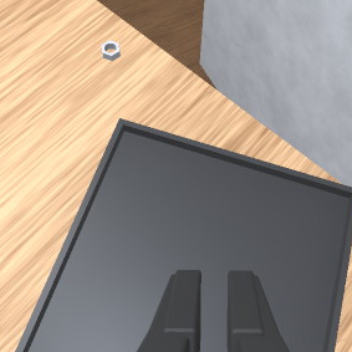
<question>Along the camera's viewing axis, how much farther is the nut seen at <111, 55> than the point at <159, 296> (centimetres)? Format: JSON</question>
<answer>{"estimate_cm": 4.8}</answer>
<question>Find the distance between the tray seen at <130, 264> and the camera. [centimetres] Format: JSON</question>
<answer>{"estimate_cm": 21.6}</answer>
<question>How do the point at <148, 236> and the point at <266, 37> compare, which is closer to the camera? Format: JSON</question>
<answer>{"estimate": "point at <148, 236>"}</answer>
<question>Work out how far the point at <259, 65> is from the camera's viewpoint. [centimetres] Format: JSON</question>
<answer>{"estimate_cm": 81.1}</answer>
